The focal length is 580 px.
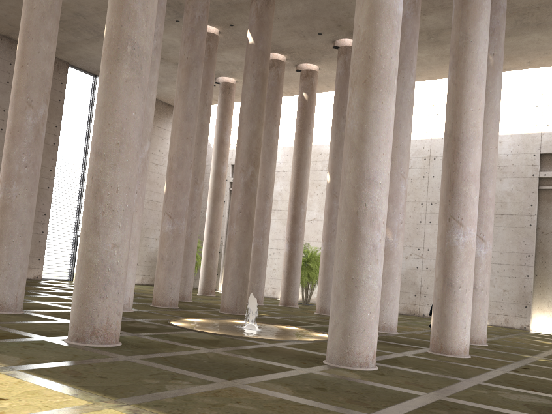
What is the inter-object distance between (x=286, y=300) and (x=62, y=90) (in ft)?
48.1

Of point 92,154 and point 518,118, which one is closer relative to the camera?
point 92,154

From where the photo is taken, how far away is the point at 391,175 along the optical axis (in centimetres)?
1670

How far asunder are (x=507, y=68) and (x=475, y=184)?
1364cm

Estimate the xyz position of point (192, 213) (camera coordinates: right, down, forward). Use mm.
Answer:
(-3111, 246, 21525)

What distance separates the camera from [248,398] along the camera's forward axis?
20.5ft

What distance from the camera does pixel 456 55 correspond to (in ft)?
42.4

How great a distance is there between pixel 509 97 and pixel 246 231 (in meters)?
14.6

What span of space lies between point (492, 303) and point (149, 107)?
1696 cm

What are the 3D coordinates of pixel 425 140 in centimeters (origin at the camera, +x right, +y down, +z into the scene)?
(699, -311, 2740)

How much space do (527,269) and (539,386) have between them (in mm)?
16235

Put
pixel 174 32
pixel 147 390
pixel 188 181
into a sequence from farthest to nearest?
pixel 174 32
pixel 188 181
pixel 147 390

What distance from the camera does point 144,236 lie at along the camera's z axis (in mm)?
32066

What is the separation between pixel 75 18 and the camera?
22.6 meters

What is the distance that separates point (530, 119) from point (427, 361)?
17.5m

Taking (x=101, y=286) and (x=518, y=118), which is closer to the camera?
(x=101, y=286)

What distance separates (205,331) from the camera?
1194 centimetres

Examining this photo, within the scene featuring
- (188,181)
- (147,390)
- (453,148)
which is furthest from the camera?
(188,181)

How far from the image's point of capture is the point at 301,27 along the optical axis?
71.2ft

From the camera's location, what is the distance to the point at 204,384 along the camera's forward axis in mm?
6728

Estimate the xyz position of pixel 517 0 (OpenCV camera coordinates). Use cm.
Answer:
(753, -642, 1847)

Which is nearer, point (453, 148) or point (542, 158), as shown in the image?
point (453, 148)

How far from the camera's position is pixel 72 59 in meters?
27.2
